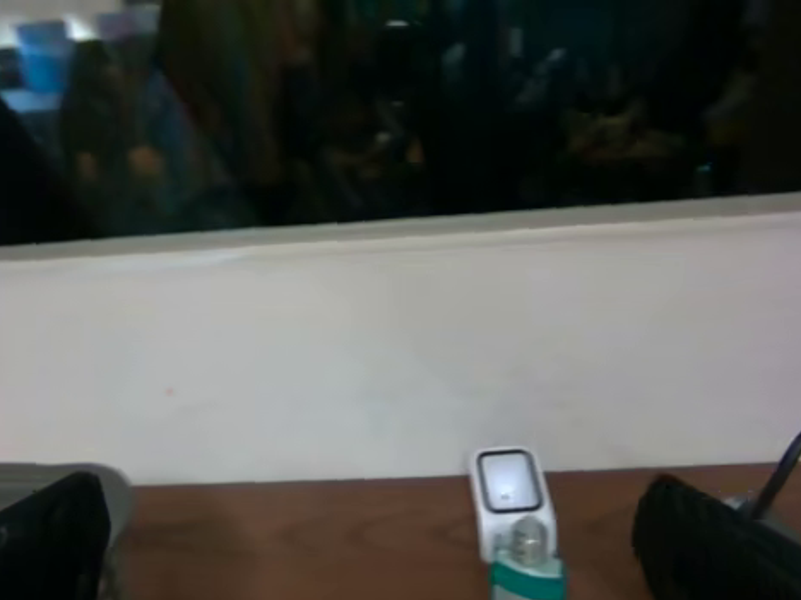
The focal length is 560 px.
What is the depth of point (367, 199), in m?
0.691
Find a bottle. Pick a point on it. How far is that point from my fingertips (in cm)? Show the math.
Where the fingertips would meet: at (363, 504), depth ~ 9.5 cm
Bottle: at (526, 570), depth ~ 51.2 cm
Forward = object depth - fingertip depth = 51.2 - 9.5 = 41.7 cm
Right of the fingertips ~ 14.6 cm
Down from the fingertips ~ 20.9 cm
Total distance = sqrt(forward**2 + right**2 + down**2) = sqrt(41.7**2 + 14.6**2 + 20.9**2) = 48.9 cm
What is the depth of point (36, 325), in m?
0.732
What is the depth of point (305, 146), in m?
0.667
